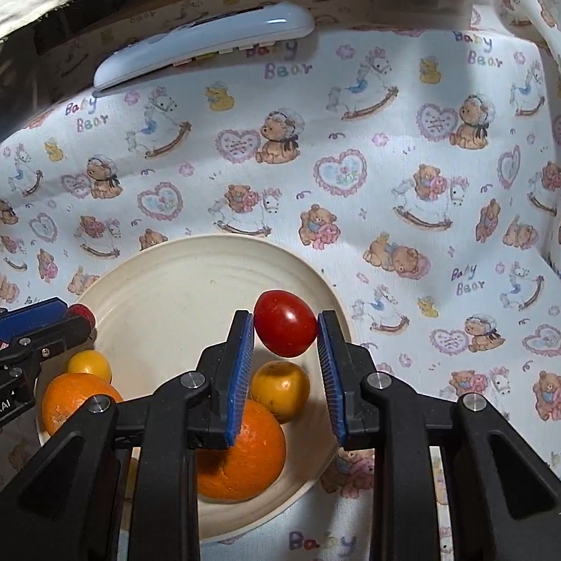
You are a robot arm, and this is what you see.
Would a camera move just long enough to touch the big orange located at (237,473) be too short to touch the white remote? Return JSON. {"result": "yes"}
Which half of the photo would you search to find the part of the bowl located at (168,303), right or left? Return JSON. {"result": "left"}
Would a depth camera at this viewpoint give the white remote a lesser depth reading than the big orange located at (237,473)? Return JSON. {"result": "no"}
